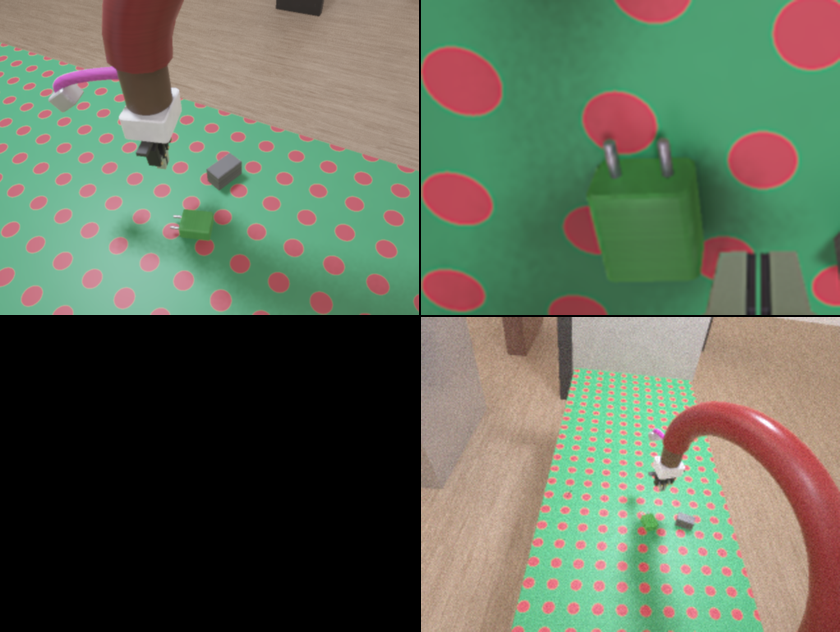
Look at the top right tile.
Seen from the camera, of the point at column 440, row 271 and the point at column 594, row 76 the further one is the point at column 440, row 271.
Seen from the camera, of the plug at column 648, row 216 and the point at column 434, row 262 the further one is the point at column 434, row 262.
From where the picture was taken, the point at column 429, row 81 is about 23 centimeters away.
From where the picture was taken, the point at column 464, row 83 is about 22 centimeters away.
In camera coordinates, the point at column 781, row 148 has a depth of 21 centimeters.
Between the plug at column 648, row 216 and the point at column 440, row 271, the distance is 12 centimeters.
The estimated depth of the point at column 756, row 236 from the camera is 24 centimeters.
